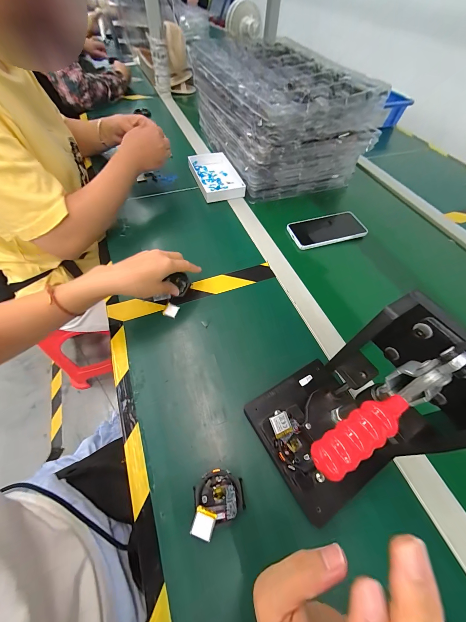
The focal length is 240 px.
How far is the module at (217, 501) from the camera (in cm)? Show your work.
Endpoints: (210, 471), (209, 541)
Actual size ≈ 7.7 cm
Apparent size = √((210 − 209)² + (541 − 471)²) = 70 px
Distance = focal length × actual size ÷ apparent size = 240 × 7.7 ÷ 70 = 26.4 cm
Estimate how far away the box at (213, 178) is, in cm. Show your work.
Endpoints: (188, 156), (244, 196)
Actual size ≈ 17.8 cm
Apparent size = √((244 − 188)² + (196 − 156)²) = 69 px
Distance = focal length × actual size ÷ apparent size = 240 × 17.8 ÷ 69 = 61.9 cm
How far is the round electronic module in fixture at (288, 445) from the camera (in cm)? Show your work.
Endpoints: (282, 410), (303, 472)
Actual size ≈ 7.3 cm
Apparent size = √((303 − 282)² + (472 − 410)²) = 65 px
Distance = focal length × actual size ÷ apparent size = 240 × 7.3 ÷ 65 = 27.0 cm
